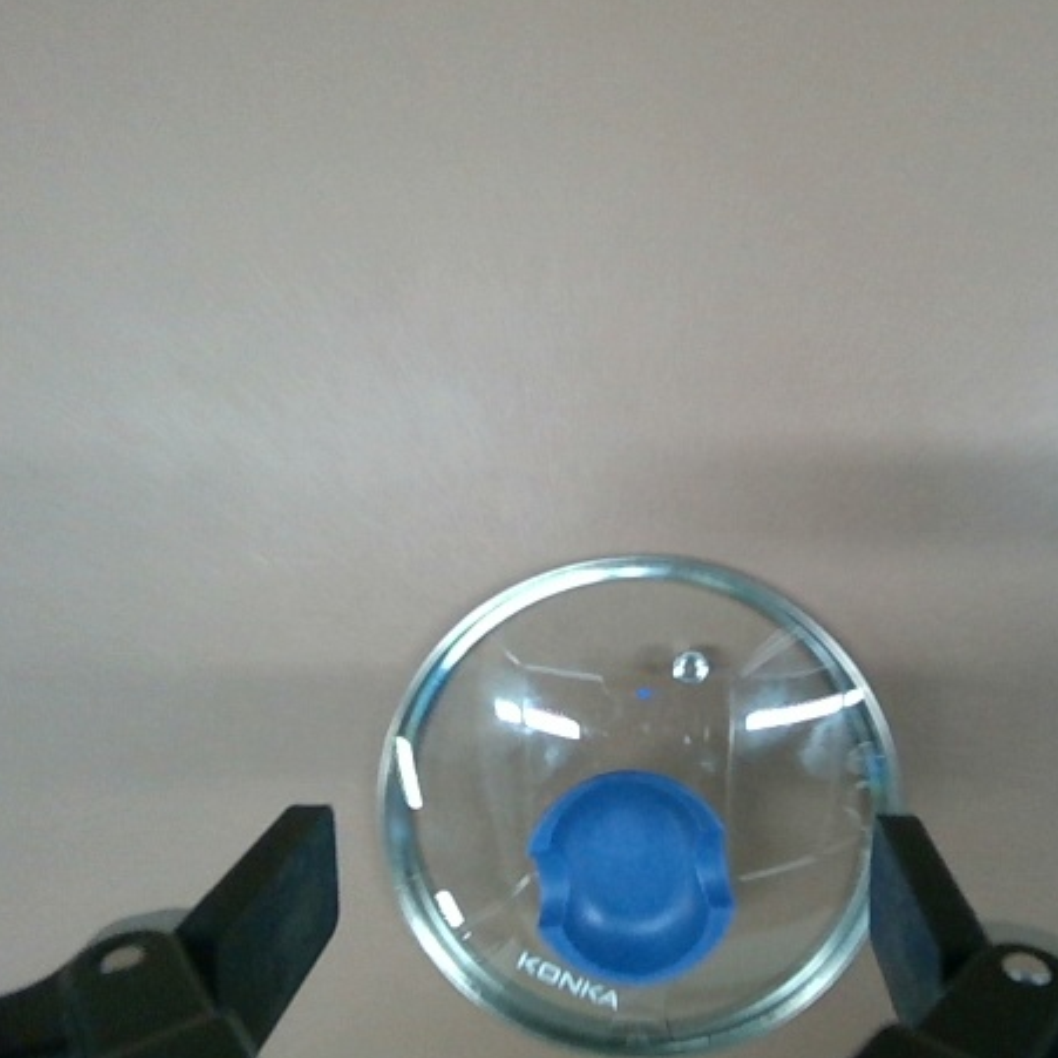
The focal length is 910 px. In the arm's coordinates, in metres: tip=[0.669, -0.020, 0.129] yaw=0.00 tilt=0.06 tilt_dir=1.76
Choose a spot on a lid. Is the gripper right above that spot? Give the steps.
Lid: at (636, 787)
Spot straight below the gripper: (636, 693)
Offset right in the picture ≈ 0.002 m
Offset up in the picture ≈ -0.014 m
Picture right, in the arm's axes = (cos(yaw), sin(yaw)) = (cos(0.00), sin(0.00)) = (1.000, 0.000)
Picture up, in the arm's axes = (-sin(yaw), cos(yaw)) = (0.000, 1.000)
Move = offset right · picture right + offset up · picture up = 0.002 · (1.000, 0.000) + (-0.014) · (0.000, 1.000) = (0.002, -0.014) m
Goal = tip + move = (0.669, -0.020) + (0.002, -0.014) = (0.671, -0.034) m
Distance to move = √(0.002² + (-0.014)²) = 0.014 m
Lined up (within 0.02 m)? 0.014 < 0.02, so yes
